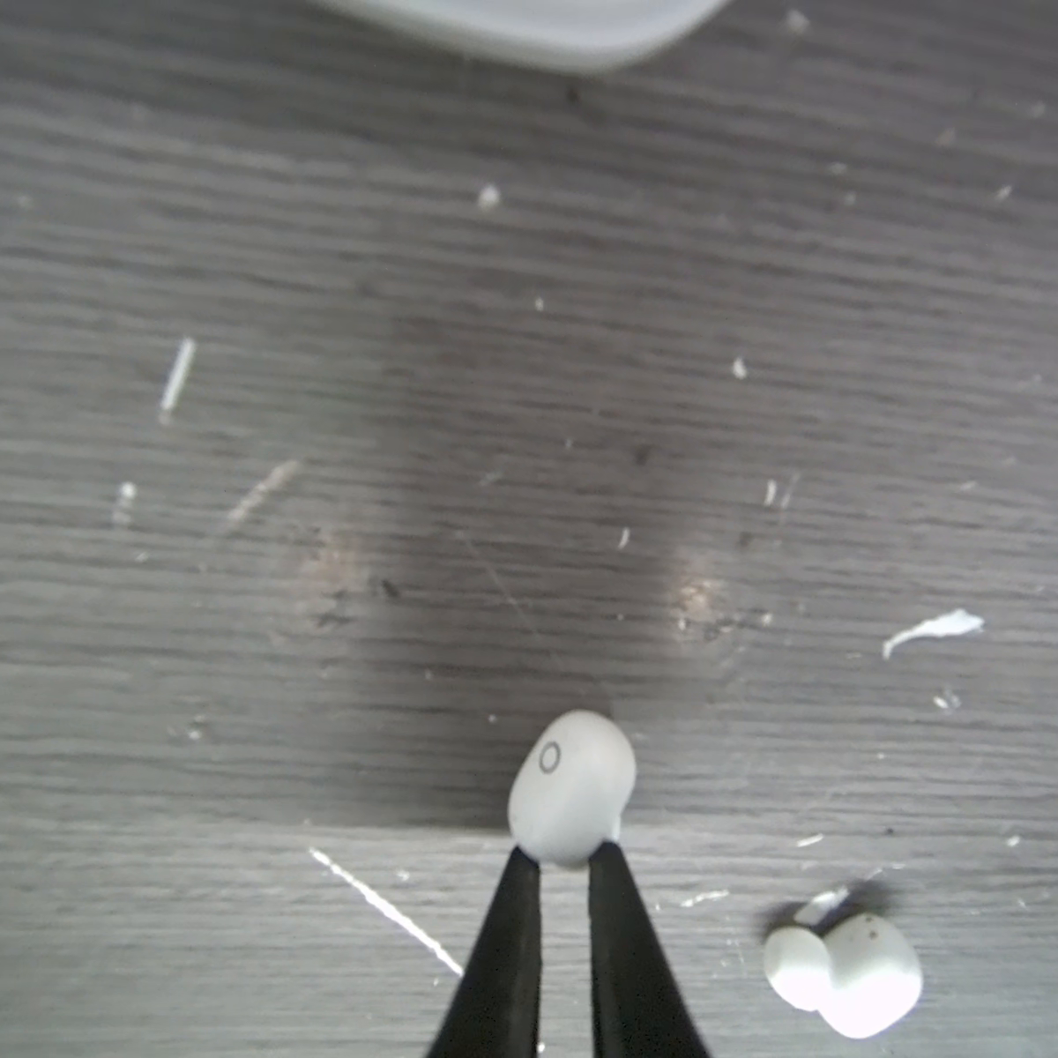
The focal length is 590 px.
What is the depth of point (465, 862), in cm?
10.6
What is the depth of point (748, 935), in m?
0.12
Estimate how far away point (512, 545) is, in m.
0.08
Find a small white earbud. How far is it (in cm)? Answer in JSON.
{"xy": [574, 784], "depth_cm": 9.3}
